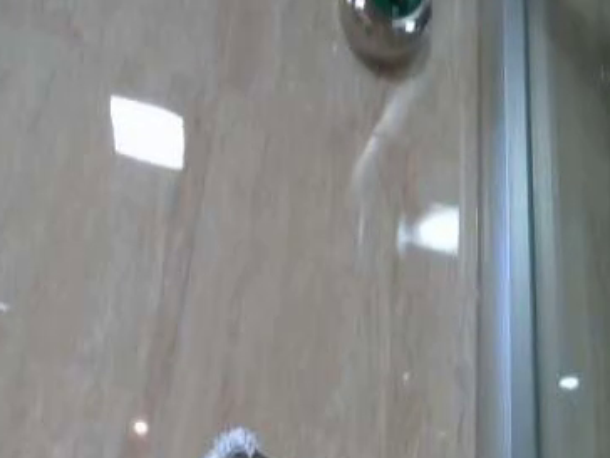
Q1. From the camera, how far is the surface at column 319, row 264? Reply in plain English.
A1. Its depth is about 45.0 cm.

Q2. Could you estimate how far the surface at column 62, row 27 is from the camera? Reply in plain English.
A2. The camera is 45.6 cm from the surface at column 62, row 27.

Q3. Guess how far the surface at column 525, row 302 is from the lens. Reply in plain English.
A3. Roughly 45.3 cm from the viewpoint.

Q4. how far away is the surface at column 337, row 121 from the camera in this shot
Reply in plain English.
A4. It's about 49.9 cm away.

